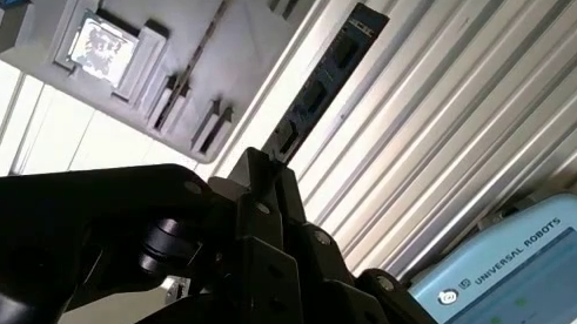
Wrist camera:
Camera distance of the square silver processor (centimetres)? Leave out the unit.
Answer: 30.5
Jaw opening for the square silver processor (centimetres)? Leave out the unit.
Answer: 3.8
